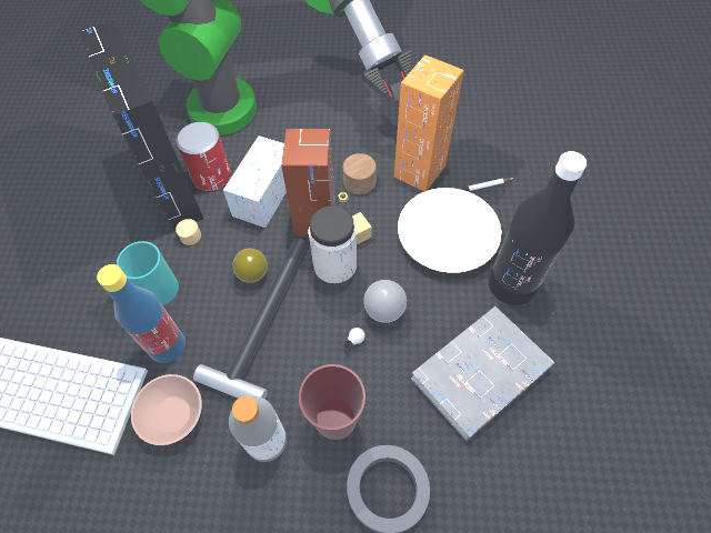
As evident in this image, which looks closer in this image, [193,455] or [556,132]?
[193,455]

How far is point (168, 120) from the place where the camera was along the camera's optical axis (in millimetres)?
1112

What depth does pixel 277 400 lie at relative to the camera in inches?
32.32

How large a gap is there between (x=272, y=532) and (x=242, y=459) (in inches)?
4.16

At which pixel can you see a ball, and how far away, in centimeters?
(384,301), 83.1 centimeters

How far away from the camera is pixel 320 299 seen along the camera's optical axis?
2.968 ft

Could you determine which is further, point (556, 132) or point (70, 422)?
point (556, 132)

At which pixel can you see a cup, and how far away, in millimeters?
(332,400), 817 millimeters

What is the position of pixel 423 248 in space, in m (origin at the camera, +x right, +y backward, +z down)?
(0.115, -0.946, -0.031)

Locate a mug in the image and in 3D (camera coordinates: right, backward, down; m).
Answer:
(141, 263), at (-0.352, -0.891, -0.005)

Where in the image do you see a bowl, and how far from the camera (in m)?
(166, 410), 0.810 m

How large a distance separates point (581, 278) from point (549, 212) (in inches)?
10.14

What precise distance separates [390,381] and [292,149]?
37.6 centimetres

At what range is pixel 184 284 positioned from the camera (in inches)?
36.25

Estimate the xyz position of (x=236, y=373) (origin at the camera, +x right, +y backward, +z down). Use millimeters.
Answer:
(-179, -816, 160)

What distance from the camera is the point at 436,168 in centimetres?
98.9

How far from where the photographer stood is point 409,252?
3.012 ft

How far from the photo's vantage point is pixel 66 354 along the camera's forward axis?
0.84 metres

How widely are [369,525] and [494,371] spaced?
27.7cm

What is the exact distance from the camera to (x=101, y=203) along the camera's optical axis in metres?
1.01

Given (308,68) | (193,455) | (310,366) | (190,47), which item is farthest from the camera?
(308,68)
